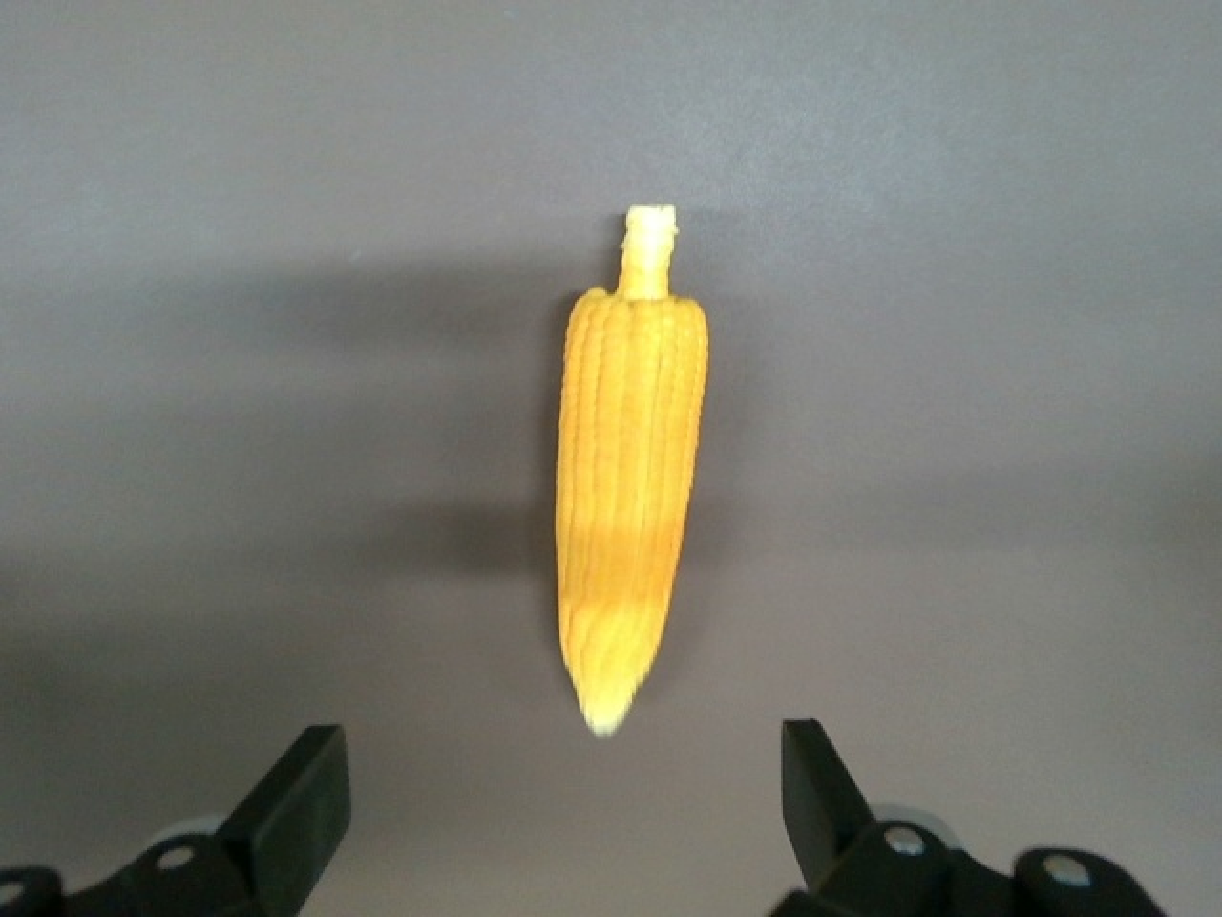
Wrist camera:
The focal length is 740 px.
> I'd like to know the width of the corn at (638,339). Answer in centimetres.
around 5 centimetres
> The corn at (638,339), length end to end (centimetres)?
around 21 centimetres
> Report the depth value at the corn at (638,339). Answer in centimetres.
around 25 centimetres
